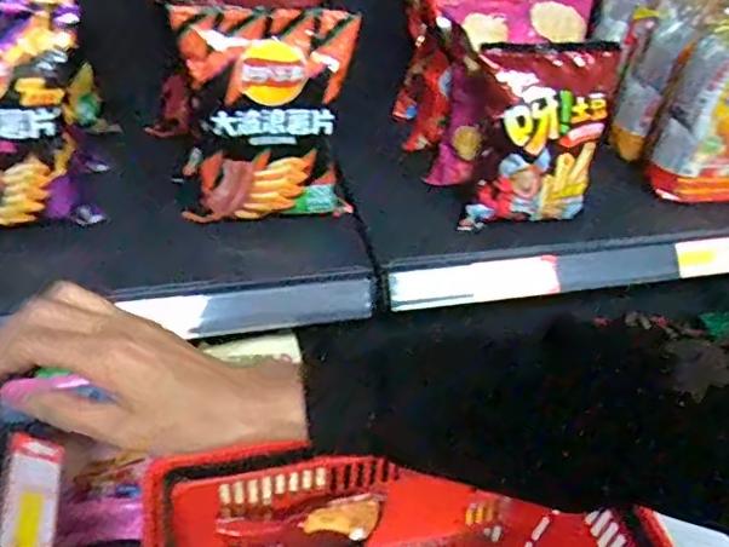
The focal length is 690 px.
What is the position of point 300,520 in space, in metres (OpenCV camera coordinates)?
(-0.062, 0.241, 0.672)

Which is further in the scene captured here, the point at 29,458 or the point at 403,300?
the point at 403,300

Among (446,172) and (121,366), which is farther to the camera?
(446,172)

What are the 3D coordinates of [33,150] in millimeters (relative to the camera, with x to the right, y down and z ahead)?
(-282, -105, 587)

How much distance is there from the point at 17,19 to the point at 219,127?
17.8cm

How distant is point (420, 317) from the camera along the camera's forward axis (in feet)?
2.21

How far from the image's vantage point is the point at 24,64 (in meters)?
0.56

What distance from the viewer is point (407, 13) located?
2.646 feet

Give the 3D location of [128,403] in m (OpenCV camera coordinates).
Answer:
(-0.129, 0.071, 0.378)

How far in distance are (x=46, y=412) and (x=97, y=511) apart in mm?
392

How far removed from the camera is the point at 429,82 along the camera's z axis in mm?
802

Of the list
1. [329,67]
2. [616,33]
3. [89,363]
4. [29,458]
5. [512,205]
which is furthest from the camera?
[616,33]

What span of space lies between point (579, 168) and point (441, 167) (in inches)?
5.78

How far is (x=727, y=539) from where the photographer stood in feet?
2.12

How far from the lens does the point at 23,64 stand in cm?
56.1

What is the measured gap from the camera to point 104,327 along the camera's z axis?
388 mm

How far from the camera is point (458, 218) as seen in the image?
0.71 m

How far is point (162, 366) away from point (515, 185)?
413 mm

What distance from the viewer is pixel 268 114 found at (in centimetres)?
62.0

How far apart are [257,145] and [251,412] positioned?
1.034ft

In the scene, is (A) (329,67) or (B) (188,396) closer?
(B) (188,396)

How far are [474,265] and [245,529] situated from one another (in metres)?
0.34

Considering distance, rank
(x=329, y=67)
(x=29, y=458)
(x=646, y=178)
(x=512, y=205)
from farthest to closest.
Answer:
(x=646, y=178)
(x=512, y=205)
(x=329, y=67)
(x=29, y=458)
